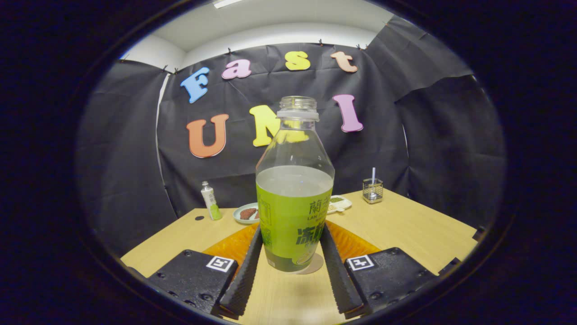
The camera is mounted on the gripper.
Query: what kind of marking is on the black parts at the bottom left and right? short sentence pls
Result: Each one has a square black-and-white fiducial-style tag on it.
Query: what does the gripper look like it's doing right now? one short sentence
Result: It seems to be grasping or handling a bottle over the table.
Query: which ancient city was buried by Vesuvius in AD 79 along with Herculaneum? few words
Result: Pompeii
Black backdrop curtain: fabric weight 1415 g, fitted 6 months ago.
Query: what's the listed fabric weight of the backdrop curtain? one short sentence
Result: The backdrop curtain's fabric weight is listed as 1415 g.
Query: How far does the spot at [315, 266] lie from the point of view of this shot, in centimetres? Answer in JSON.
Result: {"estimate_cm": 24.3}
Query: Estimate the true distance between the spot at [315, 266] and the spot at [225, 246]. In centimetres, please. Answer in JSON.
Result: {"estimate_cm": 26.1}
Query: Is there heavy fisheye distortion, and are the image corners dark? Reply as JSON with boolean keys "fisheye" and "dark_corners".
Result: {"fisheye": true, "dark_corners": true}
